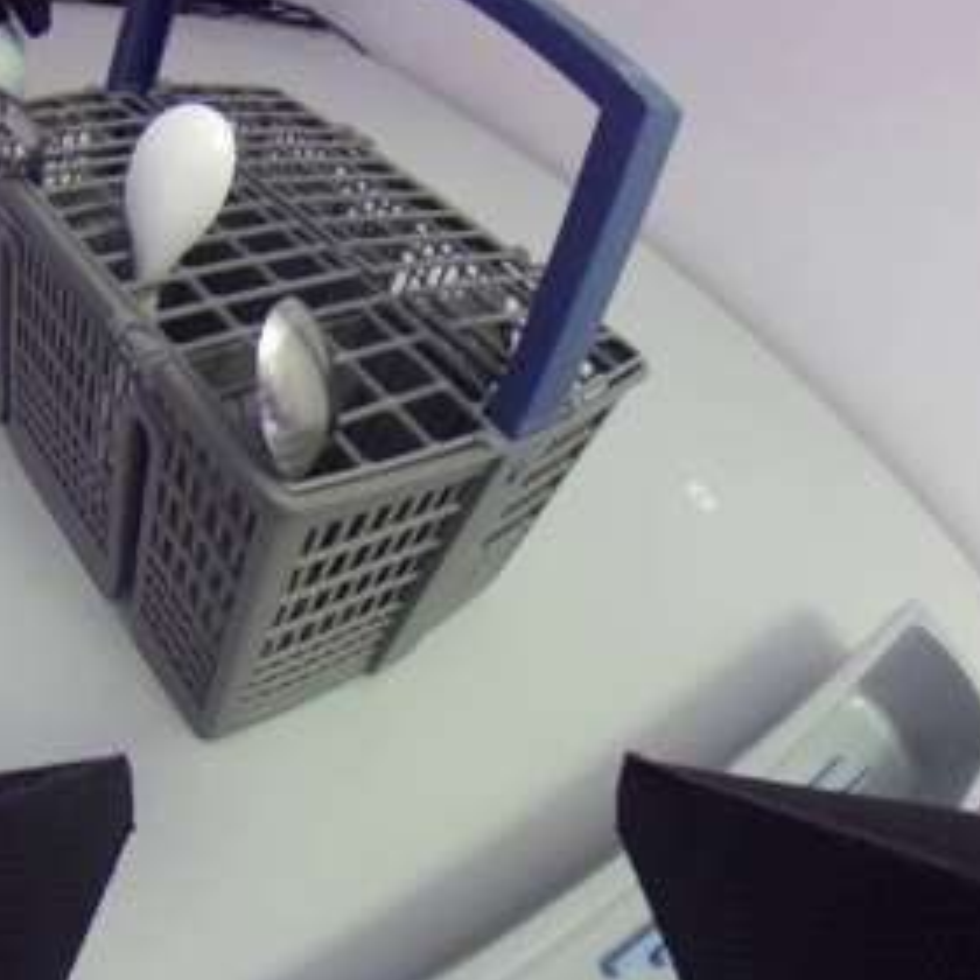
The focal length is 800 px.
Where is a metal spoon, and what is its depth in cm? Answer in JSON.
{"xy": [288, 379], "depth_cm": 14.3}
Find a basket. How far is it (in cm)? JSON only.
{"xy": [243, 509], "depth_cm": 17.3}
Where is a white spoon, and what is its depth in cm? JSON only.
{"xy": [173, 159], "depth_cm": 16.9}
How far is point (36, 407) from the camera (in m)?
0.251
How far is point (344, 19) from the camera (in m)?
0.830
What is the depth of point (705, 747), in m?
0.309
